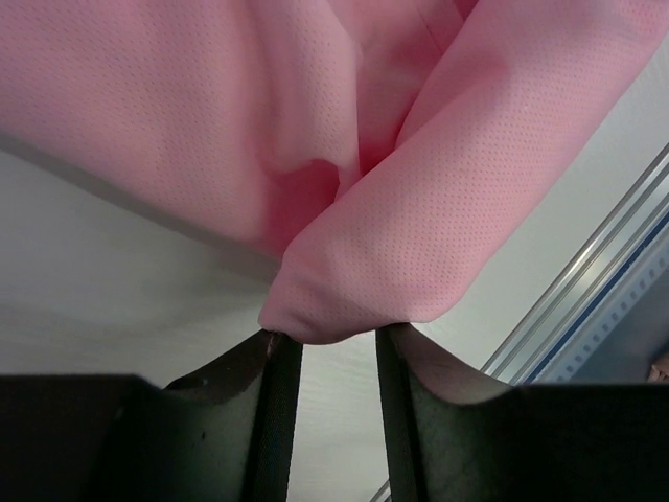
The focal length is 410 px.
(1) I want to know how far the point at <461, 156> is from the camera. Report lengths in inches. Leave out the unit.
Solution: 4.1
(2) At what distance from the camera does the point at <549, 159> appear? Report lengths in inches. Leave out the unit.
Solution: 4.4
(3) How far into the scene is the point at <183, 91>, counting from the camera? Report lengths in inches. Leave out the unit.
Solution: 3.9
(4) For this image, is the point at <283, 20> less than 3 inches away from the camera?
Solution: Nope
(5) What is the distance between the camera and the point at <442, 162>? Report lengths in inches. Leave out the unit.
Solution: 4.1
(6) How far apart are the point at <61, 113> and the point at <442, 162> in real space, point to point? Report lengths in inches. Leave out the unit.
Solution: 3.6
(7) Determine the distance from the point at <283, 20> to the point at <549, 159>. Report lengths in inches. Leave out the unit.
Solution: 3.1
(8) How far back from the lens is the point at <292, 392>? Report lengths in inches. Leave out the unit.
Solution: 4.3
